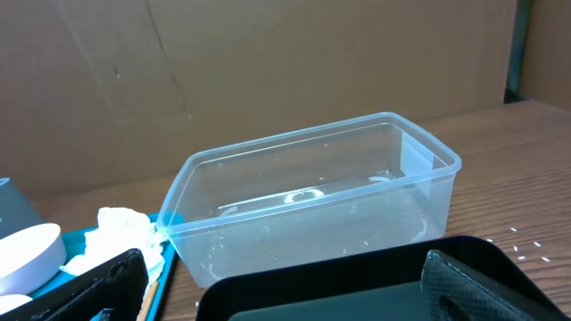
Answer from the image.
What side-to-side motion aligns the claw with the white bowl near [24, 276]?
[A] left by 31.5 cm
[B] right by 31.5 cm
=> A
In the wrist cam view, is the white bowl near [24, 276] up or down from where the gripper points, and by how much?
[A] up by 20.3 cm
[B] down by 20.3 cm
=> B
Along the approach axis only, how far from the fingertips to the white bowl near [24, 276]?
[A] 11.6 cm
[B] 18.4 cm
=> B
